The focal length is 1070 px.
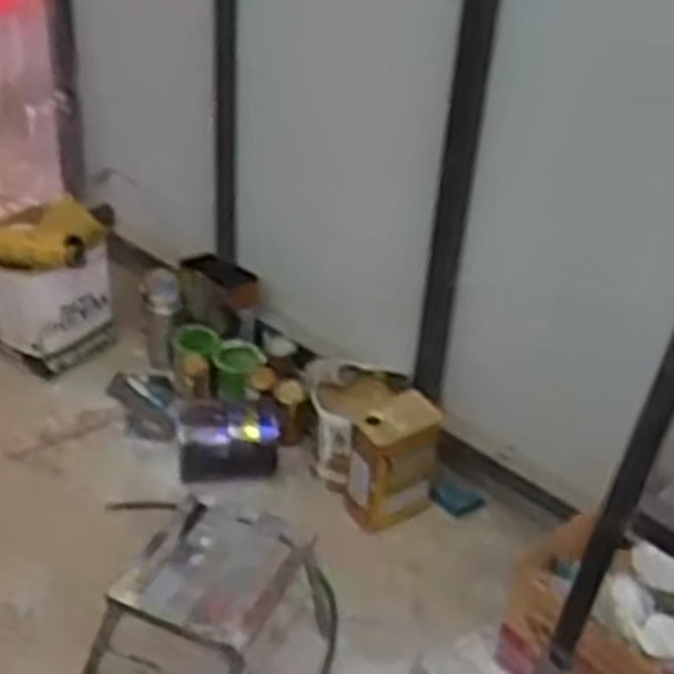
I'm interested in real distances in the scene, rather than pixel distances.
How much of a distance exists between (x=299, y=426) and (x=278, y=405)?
0.147 metres

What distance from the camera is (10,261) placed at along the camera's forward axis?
2.211 m

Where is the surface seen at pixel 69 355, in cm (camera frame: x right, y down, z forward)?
(-59.2, 4.1, 238.9)

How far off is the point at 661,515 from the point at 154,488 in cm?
119.0

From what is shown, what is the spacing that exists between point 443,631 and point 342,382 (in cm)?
51.2

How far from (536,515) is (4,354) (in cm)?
118.6

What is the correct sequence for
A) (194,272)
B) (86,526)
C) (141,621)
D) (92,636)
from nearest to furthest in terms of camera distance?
(141,621)
(92,636)
(86,526)
(194,272)

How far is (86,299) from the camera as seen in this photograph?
2.335 m

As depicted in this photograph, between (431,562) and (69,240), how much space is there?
3.194ft

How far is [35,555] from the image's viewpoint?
1.999 m

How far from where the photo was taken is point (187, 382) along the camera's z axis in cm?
235.1

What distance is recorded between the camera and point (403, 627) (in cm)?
196.3

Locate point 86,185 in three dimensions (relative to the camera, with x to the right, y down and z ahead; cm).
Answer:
(-62.9, -38.2, 269.9)

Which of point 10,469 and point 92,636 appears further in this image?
point 10,469

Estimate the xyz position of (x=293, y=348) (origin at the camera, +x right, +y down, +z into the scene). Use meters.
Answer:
(-0.097, 0.025, 2.388)

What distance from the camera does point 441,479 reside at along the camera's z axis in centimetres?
217.0

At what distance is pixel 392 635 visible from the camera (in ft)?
6.386

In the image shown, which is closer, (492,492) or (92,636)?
(92,636)

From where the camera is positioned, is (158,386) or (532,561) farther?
(158,386)

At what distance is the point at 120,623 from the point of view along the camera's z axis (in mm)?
1721

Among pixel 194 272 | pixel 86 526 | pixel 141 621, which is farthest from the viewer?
pixel 194 272

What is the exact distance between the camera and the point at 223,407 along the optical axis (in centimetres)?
214.0

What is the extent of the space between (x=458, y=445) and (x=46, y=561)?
83.0cm
